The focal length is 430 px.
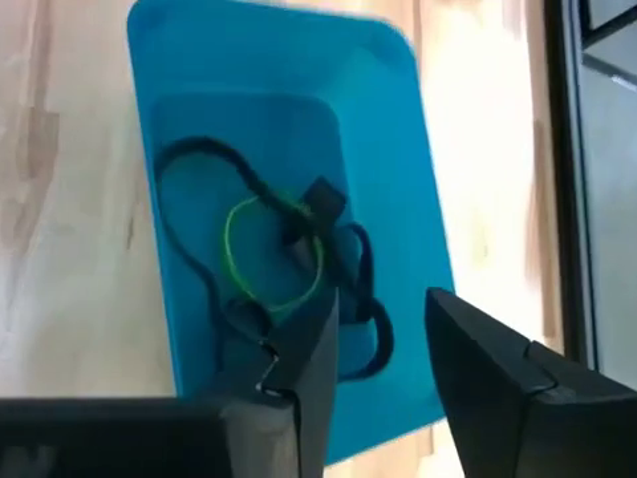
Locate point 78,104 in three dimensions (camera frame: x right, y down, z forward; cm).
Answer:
(-11.0, -6.2, 20.7)

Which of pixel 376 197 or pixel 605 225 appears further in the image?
pixel 605 225

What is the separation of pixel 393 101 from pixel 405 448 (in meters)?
0.20

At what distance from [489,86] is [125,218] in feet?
0.89

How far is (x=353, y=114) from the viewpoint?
9.84 inches

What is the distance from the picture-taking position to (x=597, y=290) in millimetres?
320

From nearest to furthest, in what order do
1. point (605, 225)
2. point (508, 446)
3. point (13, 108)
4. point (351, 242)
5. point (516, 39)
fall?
point (508, 446) → point (13, 108) → point (351, 242) → point (516, 39) → point (605, 225)

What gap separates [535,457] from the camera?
58mm

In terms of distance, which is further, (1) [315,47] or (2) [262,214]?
(2) [262,214]

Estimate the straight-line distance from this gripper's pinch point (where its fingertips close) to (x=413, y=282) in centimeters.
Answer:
11.5

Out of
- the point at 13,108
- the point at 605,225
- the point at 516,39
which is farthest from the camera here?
the point at 605,225

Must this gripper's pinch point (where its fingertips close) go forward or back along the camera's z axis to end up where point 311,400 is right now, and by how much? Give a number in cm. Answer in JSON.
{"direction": "back", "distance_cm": 4.3}

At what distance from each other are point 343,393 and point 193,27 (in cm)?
17.4

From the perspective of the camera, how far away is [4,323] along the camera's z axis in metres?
0.19

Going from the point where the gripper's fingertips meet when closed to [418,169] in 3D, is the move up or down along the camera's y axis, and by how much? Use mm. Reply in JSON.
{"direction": "up", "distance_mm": 52}

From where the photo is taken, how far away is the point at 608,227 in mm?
1747

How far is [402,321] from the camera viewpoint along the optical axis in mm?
228

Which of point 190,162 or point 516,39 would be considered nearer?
point 190,162

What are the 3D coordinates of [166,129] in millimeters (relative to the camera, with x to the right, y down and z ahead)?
(-76, -55, 222)

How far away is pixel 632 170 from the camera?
188.5 centimetres

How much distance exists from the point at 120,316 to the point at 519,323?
0.26 m

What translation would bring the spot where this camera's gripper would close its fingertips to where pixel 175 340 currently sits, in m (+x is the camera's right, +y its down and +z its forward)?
(-0.083, 0.028, 0.094)

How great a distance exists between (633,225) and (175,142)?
2.19m

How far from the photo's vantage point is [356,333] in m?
0.24

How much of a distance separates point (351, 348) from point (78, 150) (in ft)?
0.55

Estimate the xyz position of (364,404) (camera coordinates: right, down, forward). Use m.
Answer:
(0.022, 0.078, 0.202)

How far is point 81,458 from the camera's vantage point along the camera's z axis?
3.5cm
